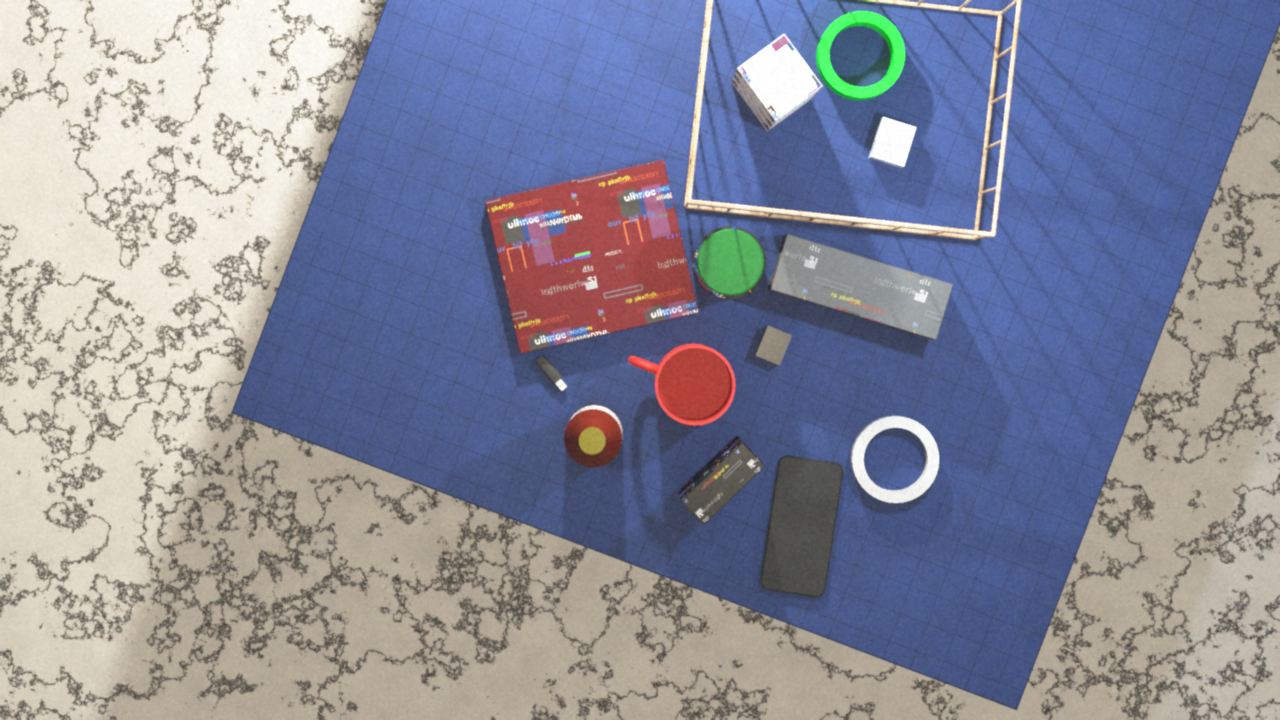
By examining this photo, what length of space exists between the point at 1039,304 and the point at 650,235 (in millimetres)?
468

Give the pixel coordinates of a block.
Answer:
(773,345)

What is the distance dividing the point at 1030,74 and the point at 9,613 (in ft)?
5.369

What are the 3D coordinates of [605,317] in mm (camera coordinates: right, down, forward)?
(-41, -50, 3282)

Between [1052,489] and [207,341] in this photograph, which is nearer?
[1052,489]

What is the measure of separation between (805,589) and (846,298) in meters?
0.354

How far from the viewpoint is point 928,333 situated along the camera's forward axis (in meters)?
3.226

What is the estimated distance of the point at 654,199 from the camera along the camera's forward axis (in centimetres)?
327.9

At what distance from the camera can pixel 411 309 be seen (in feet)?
10.840

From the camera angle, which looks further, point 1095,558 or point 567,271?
point 1095,558

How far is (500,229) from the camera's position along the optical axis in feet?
10.761

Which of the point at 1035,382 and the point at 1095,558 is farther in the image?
the point at 1095,558

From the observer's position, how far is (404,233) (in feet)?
10.833

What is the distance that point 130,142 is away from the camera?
3.904 metres

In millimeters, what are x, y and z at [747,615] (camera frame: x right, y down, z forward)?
(151, 359, 3919)

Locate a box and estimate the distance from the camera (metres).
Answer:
(720, 480), 3.139 metres

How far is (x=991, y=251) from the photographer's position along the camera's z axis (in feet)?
10.837

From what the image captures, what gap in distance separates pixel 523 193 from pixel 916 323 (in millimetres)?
484

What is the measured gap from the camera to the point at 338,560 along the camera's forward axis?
391.7cm
